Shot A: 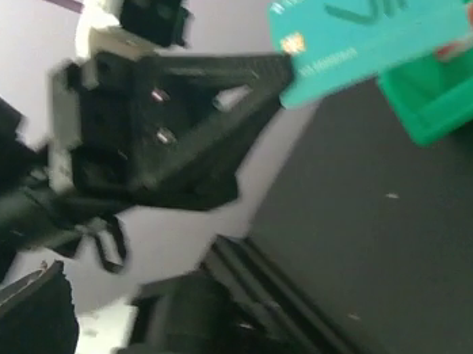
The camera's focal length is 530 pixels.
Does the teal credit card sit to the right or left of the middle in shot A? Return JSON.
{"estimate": "right"}
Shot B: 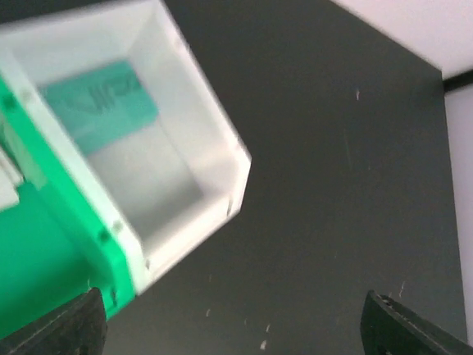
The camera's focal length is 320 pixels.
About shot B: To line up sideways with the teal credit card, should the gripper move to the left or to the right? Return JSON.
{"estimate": "left"}
